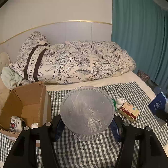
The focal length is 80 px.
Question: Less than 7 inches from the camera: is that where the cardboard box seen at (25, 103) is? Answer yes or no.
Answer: no

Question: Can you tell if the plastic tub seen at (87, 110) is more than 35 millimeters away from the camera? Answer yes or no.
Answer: yes

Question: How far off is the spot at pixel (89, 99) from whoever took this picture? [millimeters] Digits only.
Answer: 90

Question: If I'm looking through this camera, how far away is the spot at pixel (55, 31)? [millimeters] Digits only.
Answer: 976

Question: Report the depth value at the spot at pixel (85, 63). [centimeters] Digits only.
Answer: 59.5

